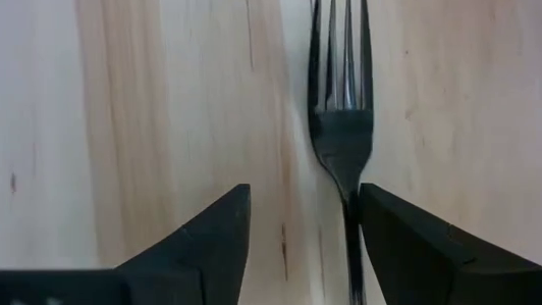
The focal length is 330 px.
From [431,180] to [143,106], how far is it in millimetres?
106

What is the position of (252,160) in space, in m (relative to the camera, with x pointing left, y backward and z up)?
(0.007, -0.118, -0.003)

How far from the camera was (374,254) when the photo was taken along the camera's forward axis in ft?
0.311

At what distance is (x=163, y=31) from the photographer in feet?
0.389

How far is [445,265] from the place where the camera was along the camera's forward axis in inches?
2.48

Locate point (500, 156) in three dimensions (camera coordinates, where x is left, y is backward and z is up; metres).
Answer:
(-0.084, -0.119, -0.002)

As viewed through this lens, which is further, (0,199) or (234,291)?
(0,199)

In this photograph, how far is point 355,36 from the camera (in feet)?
0.385

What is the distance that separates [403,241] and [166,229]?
7.8 cm

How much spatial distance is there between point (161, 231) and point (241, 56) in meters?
0.067

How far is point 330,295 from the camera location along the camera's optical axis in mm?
117

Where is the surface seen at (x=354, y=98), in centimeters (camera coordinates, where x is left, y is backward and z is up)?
(-2.9, -11.5, 1.9)

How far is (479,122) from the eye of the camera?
4.70 inches

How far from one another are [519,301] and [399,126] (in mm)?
79

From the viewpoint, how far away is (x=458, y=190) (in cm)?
11.8

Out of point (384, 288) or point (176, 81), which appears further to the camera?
point (176, 81)

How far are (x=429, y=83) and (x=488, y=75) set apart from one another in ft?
0.075

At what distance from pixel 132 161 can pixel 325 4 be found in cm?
8.8

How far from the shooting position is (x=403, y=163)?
0.119 meters

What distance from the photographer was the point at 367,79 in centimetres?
11.5

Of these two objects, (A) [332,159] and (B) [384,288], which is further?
(A) [332,159]
